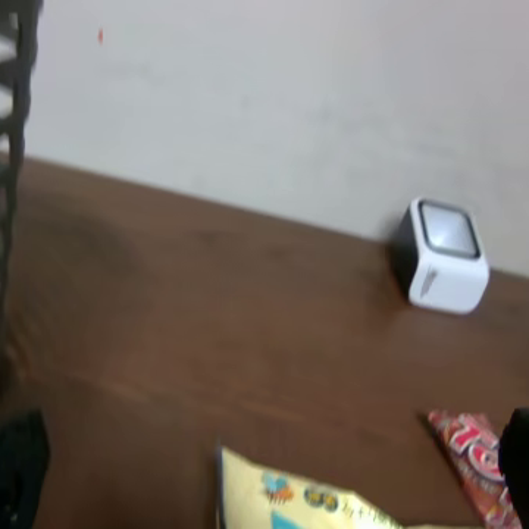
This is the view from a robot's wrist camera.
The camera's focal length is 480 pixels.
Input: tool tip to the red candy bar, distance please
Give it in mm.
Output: 321 millimeters.
